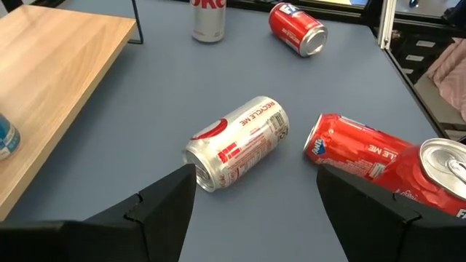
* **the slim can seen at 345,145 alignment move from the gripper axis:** 11.0 centimetres right and 4.4 centimetres down.
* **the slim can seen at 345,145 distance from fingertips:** 18.4 centimetres.
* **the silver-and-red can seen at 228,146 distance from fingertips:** 12.3 centimetres.
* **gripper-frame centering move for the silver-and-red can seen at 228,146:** 1.7 centimetres left and 3.6 centimetres down.
